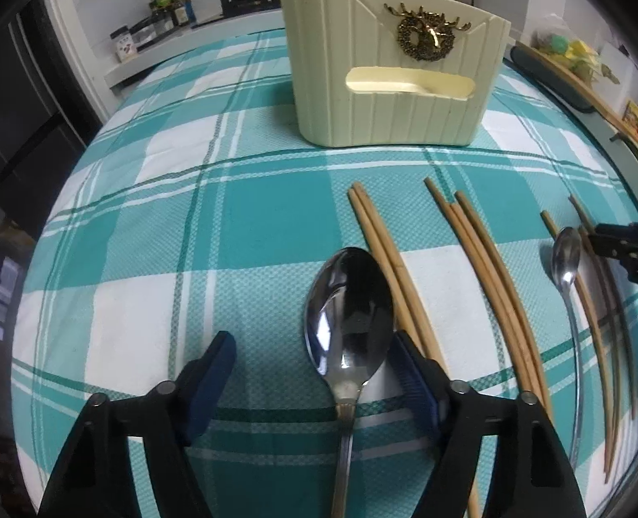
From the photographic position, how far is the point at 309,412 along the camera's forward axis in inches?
4.03

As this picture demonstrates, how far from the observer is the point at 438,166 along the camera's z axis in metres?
0.169

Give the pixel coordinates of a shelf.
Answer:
[165, 43]

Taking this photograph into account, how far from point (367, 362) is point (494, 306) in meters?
0.080

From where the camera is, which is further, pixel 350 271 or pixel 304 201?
pixel 304 201

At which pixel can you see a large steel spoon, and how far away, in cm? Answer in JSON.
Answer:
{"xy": [348, 321], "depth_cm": 10.2}

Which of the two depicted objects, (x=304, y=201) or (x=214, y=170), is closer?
(x=304, y=201)

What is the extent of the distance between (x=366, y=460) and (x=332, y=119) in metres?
0.199

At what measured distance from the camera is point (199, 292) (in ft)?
0.435

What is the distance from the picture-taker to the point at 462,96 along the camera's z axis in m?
0.142

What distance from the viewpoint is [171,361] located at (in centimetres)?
11.4

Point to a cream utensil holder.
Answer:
(392, 69)

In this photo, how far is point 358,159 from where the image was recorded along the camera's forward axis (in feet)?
0.573

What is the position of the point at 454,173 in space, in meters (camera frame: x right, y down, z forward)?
(0.100, -0.064, 0.166)

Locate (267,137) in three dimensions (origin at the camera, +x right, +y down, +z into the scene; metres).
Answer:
(-0.042, -0.100, 0.194)

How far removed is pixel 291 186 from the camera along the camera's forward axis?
16.4cm

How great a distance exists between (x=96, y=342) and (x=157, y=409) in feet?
0.381

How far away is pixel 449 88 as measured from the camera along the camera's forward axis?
0.143 metres

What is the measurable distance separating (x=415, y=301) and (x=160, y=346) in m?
0.138

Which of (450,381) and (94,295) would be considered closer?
(450,381)
